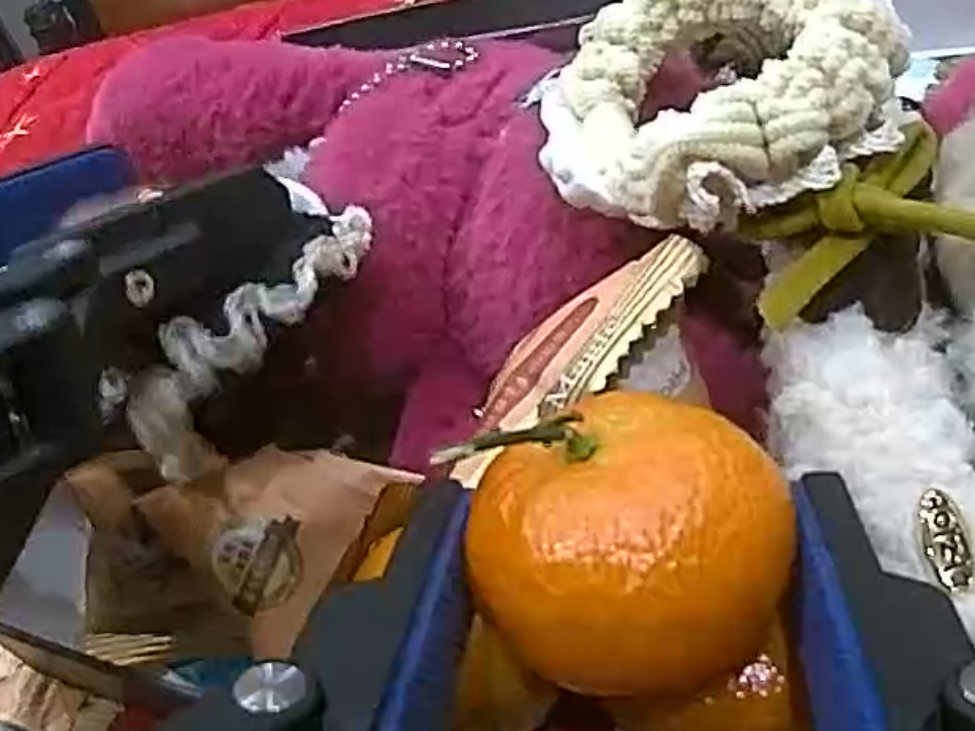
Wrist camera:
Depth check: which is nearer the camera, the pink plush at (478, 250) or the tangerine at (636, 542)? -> the tangerine
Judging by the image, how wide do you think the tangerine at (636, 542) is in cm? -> 3.6 cm
